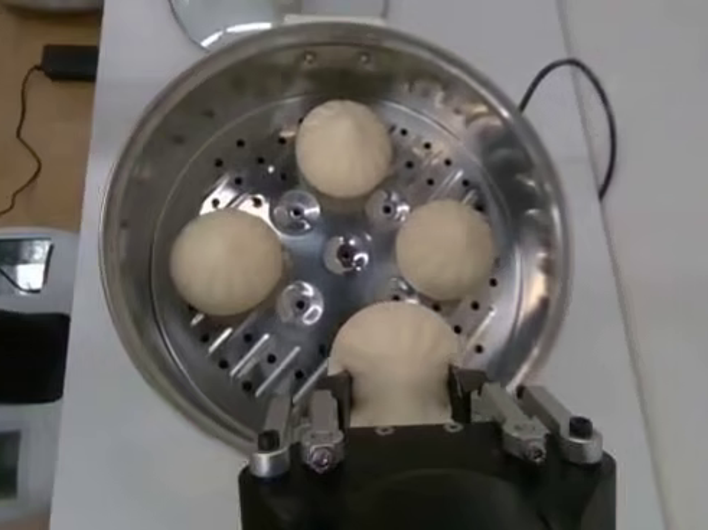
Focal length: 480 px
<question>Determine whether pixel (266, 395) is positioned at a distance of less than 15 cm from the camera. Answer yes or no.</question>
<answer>No.</answer>
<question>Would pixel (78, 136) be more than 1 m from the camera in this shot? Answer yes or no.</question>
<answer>Yes.</answer>
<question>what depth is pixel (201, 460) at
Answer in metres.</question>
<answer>The depth is 0.455 m.</answer>
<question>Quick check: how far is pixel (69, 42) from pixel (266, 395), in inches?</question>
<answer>It comes to 59.1 in.</answer>
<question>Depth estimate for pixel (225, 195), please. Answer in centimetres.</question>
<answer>Approximately 37.5 cm.</answer>
